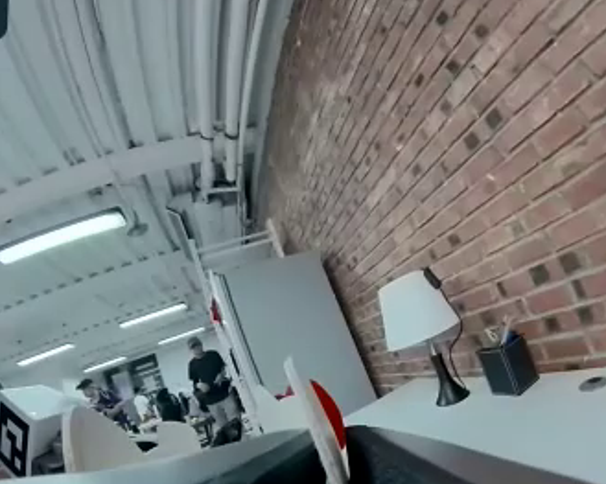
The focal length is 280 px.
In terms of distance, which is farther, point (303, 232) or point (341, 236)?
point (303, 232)

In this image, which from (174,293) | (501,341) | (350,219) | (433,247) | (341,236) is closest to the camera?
(501,341)

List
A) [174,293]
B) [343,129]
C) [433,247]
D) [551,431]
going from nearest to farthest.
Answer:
[551,431] < [433,247] < [343,129] < [174,293]

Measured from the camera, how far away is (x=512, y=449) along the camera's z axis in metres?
0.293

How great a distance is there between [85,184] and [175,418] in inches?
86.96

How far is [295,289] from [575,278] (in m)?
1.128

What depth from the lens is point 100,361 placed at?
3.577 meters

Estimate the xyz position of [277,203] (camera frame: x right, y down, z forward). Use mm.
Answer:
(-197, -296, 2154)

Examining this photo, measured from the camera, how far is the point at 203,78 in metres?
1.443

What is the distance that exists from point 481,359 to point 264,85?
74.41 inches

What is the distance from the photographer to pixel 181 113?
2.029m

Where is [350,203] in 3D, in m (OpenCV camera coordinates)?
(0.201, -0.168, 1.186)

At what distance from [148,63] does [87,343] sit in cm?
409.3

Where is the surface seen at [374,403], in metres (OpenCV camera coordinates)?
(0.260, 0.597, 0.893)

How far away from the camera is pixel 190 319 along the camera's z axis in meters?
4.139

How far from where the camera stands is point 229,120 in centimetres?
177.1

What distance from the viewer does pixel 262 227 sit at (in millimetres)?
2748

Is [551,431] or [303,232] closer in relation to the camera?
[551,431]

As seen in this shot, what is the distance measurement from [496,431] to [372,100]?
1.005m

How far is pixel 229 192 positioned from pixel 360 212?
1656mm

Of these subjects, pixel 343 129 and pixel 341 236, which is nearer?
pixel 343 129

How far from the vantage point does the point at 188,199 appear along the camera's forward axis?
266.6 cm

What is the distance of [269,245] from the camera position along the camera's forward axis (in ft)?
6.969
